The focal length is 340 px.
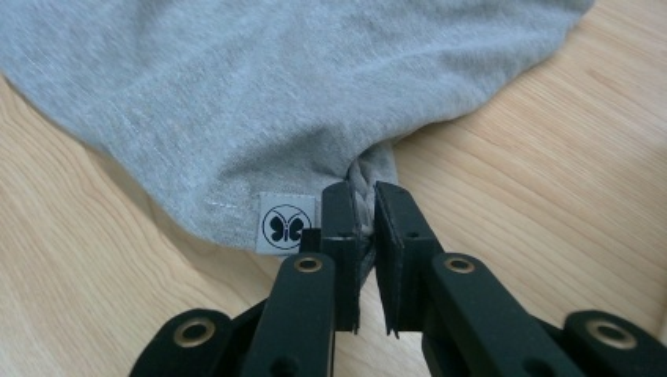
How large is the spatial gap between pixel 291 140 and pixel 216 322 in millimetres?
70

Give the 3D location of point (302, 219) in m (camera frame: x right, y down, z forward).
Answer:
(-0.008, 0.009, 0.097)

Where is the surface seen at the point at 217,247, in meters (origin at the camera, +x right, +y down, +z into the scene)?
(-0.047, 0.025, 0.141)

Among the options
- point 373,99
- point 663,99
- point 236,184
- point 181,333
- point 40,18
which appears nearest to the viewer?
point 181,333

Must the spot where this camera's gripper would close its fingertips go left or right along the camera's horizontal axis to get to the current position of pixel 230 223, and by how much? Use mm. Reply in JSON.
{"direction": "left", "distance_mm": 41}

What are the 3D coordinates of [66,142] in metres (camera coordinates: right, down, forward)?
(-0.124, -0.022, 0.159)

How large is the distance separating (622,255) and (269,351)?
0.174m

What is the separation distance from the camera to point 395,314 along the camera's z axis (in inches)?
3.04

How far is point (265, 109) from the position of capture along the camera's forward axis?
0.412ft

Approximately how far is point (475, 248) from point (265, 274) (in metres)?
0.091

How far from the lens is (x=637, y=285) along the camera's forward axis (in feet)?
0.484

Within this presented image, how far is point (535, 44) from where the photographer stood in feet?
0.652

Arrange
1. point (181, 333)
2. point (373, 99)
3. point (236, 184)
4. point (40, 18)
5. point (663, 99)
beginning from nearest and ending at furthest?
point (181, 333) < point (236, 184) < point (373, 99) < point (40, 18) < point (663, 99)

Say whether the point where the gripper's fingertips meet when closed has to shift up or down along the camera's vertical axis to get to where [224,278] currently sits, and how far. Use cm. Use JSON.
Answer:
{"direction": "down", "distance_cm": 3.0}

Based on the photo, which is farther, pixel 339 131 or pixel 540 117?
pixel 540 117

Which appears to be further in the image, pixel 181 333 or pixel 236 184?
pixel 236 184

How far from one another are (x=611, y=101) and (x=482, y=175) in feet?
0.342

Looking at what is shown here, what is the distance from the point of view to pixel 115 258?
0.446 feet

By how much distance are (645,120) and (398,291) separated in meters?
0.210

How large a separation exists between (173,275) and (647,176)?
0.757ft

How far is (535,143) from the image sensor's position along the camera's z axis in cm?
17.9

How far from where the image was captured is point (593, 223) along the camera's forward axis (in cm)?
15.9

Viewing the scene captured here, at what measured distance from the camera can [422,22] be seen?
18.4 centimetres

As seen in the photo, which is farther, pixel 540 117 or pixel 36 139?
pixel 540 117

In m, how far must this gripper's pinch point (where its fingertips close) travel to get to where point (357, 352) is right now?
0.058

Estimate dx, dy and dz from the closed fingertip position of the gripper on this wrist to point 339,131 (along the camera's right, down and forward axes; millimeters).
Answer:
(-7, -27, 12)

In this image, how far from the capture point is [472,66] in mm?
175
